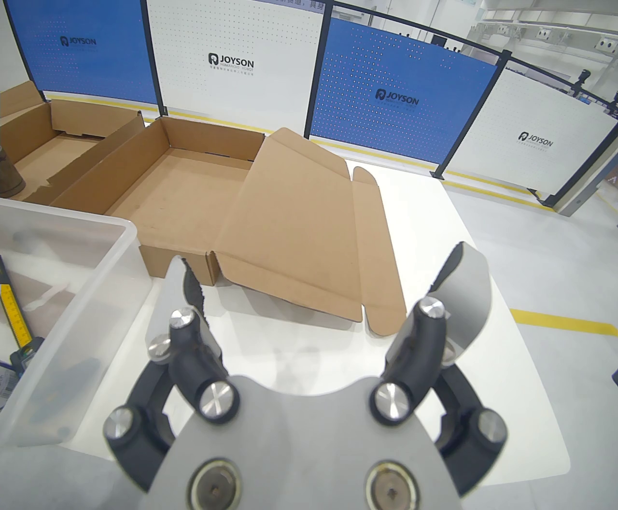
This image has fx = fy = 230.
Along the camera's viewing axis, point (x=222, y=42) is 186.3 centimetres out.
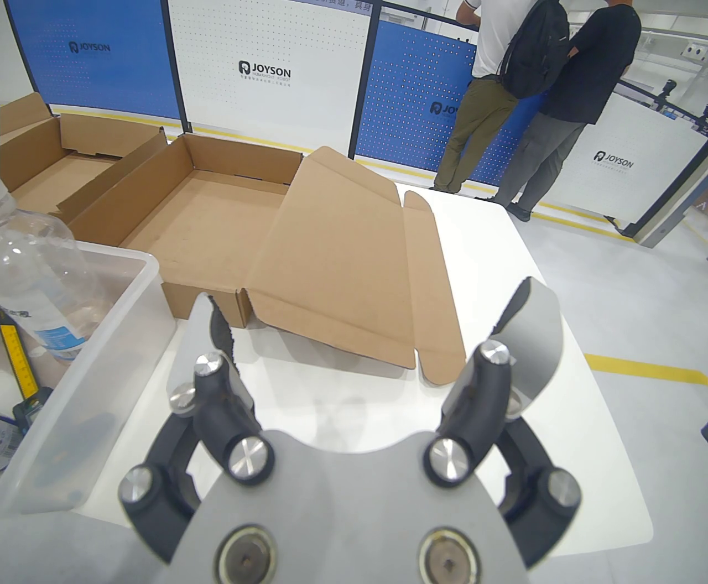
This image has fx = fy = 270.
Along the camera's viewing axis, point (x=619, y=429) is 108.9 centimetres out.
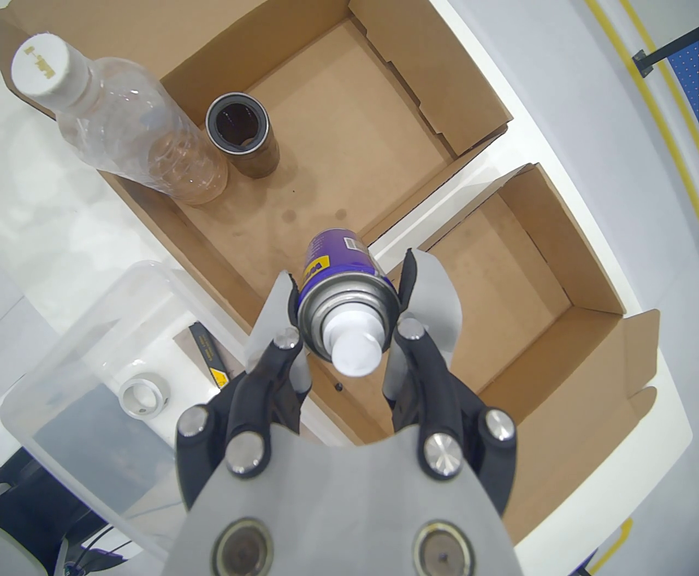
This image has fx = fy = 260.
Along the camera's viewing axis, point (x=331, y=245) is 13.0 centimetres out.
